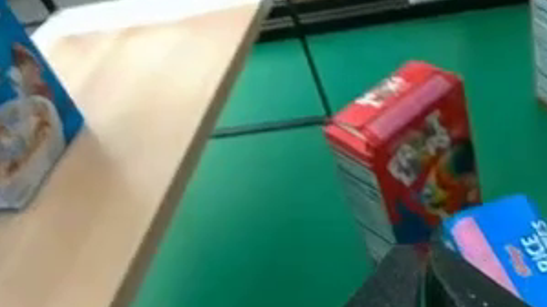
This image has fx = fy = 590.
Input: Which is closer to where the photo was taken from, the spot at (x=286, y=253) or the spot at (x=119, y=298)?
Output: the spot at (x=119, y=298)
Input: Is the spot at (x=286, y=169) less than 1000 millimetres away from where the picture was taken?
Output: yes
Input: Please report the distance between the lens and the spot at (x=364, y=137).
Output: 304 millimetres
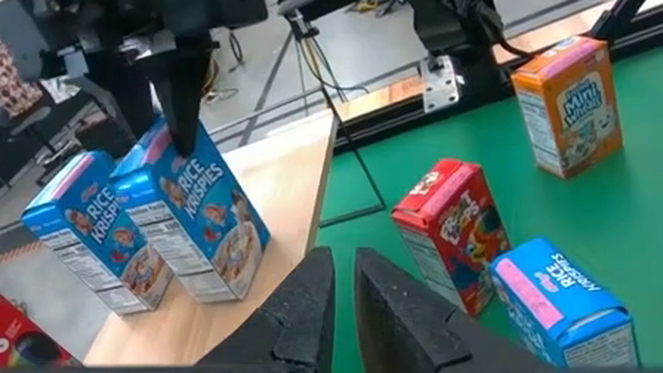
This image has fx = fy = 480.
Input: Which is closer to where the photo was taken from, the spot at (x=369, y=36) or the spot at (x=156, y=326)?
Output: the spot at (x=156, y=326)
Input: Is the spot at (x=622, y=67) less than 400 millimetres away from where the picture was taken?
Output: no
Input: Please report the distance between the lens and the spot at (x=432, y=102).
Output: 712 millimetres
